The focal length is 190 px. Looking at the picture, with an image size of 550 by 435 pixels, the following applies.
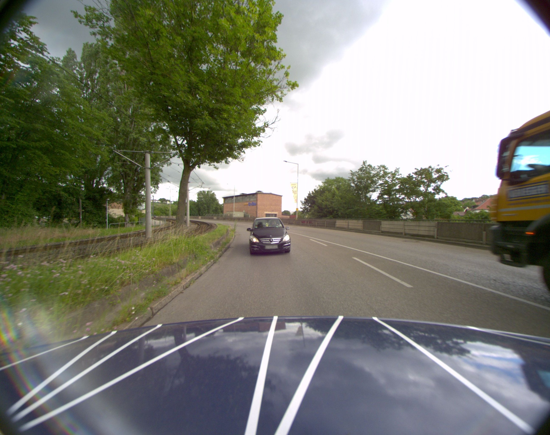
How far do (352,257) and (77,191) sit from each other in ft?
100

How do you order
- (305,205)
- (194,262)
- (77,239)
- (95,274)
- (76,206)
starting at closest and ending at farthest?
(95,274), (194,262), (77,239), (76,206), (305,205)

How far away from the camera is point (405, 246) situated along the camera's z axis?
378 inches

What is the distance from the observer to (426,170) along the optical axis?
19.7 m

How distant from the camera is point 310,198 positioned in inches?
1683

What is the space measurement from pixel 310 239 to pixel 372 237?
4215 mm

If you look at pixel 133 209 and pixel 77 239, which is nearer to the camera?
pixel 77 239

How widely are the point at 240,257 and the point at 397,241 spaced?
9.21 metres

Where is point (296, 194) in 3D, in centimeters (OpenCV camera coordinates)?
(343, -423, 3301)

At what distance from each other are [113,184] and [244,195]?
4320cm

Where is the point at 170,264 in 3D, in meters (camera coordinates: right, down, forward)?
(-2.85, 1.20, 5.22)

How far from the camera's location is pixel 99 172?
28345 millimetres

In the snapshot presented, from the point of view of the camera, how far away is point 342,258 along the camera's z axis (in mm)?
7389

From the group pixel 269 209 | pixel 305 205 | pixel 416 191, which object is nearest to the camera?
pixel 416 191

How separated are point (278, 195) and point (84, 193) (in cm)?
5148

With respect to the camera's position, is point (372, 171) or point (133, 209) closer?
point (372, 171)

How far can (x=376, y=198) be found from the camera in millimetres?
23902

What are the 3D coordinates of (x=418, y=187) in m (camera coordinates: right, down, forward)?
(16.07, -3.57, 21.75)

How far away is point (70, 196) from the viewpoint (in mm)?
23212

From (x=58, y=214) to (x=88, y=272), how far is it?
3088 cm

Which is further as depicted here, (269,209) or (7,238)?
(269,209)

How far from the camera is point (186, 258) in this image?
590 centimetres

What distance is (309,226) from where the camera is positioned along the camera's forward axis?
1020 inches
